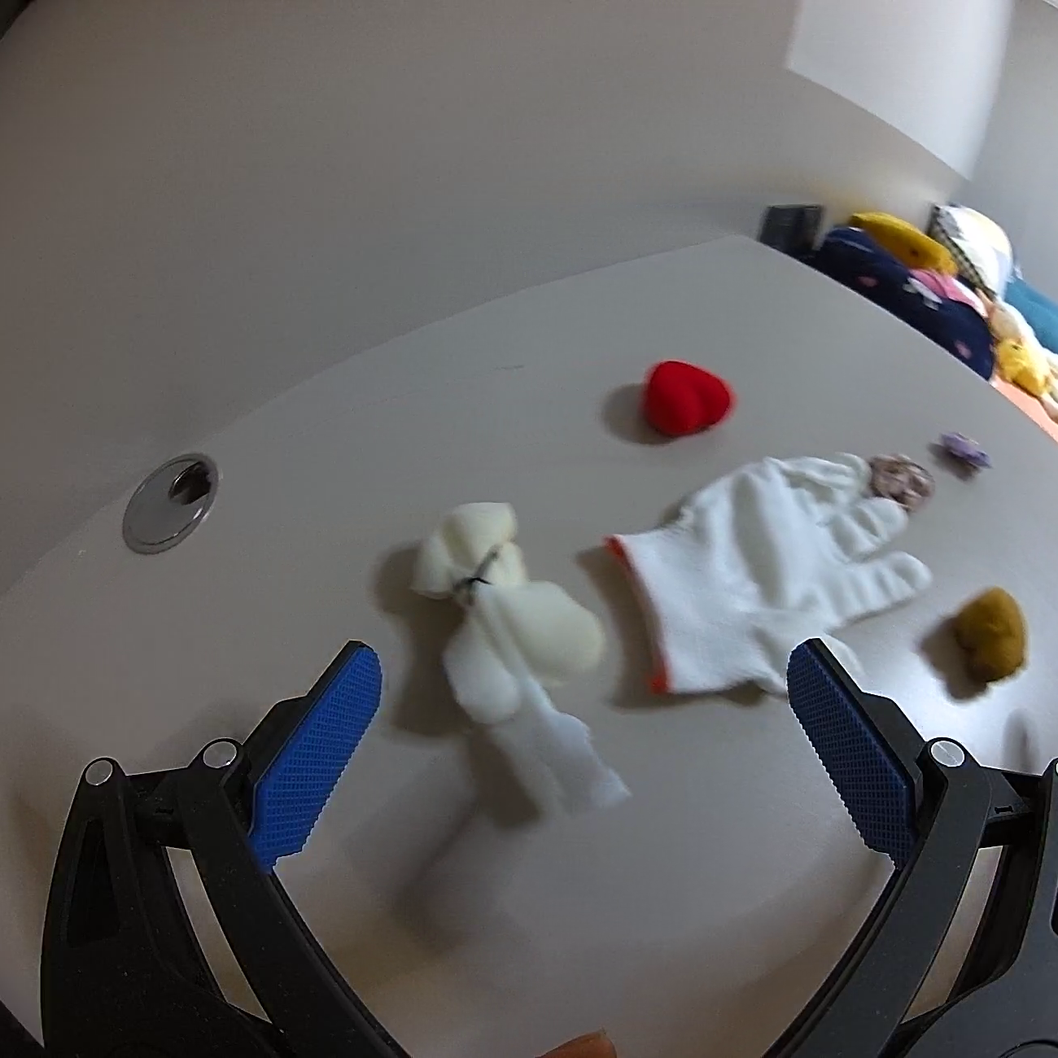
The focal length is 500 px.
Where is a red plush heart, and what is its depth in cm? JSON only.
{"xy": [685, 397], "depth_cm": 23.9}
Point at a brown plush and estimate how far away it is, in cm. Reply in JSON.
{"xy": [991, 631], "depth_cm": 16.8}
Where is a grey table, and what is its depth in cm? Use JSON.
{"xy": [747, 895], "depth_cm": 12.3}
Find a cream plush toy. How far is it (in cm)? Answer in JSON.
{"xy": [516, 631], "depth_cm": 15.0}
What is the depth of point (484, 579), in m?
0.161
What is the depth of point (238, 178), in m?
0.148
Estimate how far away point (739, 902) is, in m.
0.121
